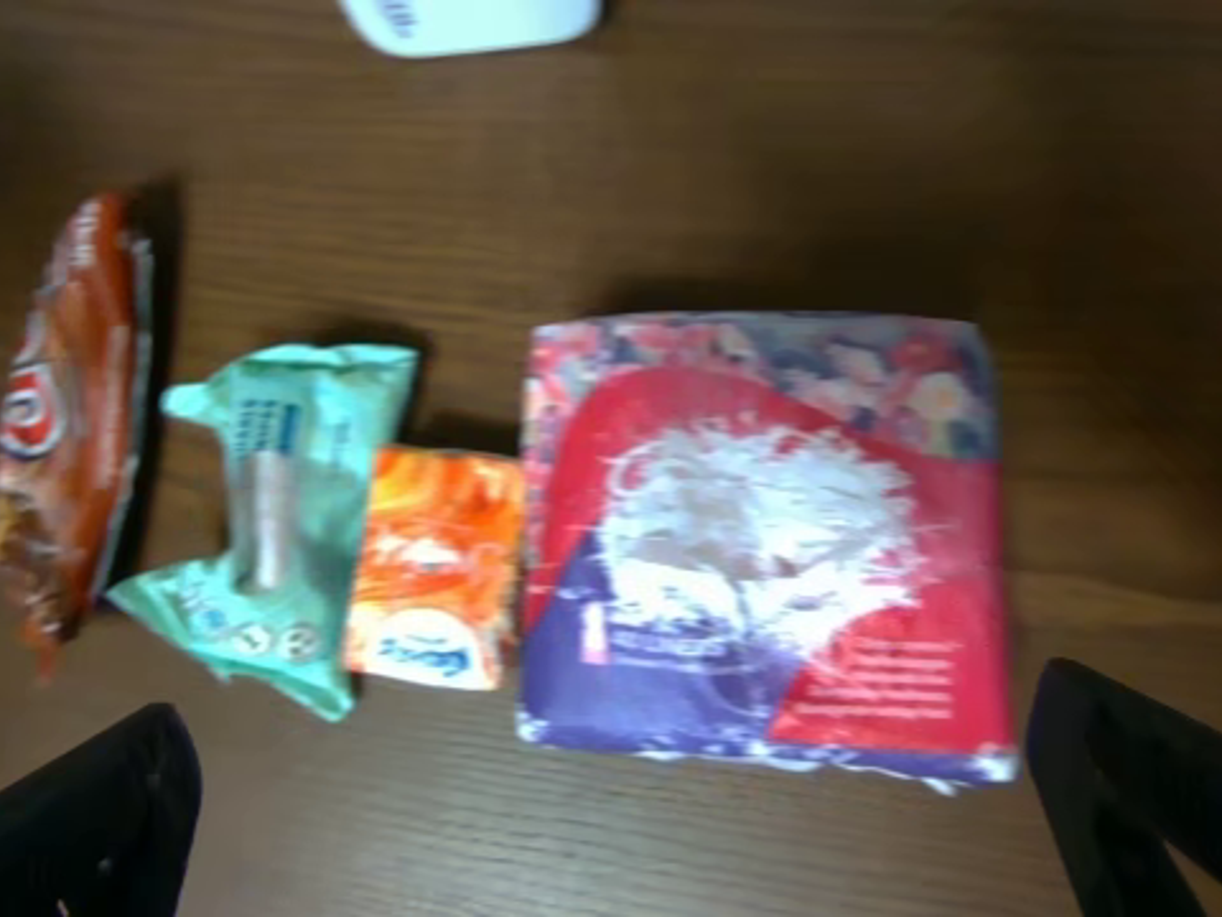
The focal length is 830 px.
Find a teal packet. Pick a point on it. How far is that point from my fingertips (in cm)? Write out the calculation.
Where the fingertips would meet: at (585, 758), depth ~ 9.5 cm
Teal packet: at (299, 406), depth ~ 26.6 cm
Ahead = object depth - fingertip depth = 26.6 - 9.5 = 17.1 cm
Right of the fingertips ~ -9.3 cm
Down from the fingertips ~ -5.0 cm
Distance = sqrt(ahead**2 + right**2 + down**2) = sqrt(17.1**2 + (-9.3)**2 + (-5.0)**2) = 20.1 cm
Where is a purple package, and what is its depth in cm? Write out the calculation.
Position in the image: (762, 620)
Edge pixels: (531, 545), (996, 554)
Size in pixels = sqrt((996 - 531)**2 + (554 - 545)**2) = 465 px
Real size ~ 12.2 cm
Depth = focal length * real size / size in pixels = 830 * 12.2 / 465 = 21.8 cm
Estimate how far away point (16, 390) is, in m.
0.286
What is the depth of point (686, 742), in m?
0.218
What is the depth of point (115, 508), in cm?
29.6
